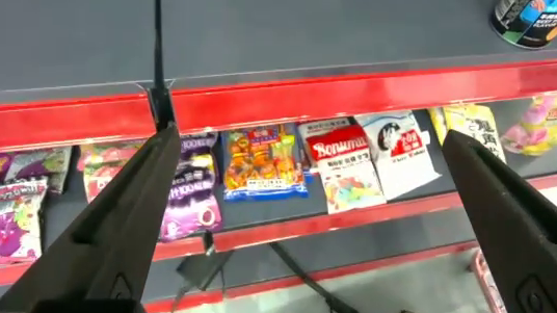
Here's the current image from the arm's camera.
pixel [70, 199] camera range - 65.7 centimeters
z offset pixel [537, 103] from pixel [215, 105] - 38.3 centimeters
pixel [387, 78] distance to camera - 30.5 centimeters
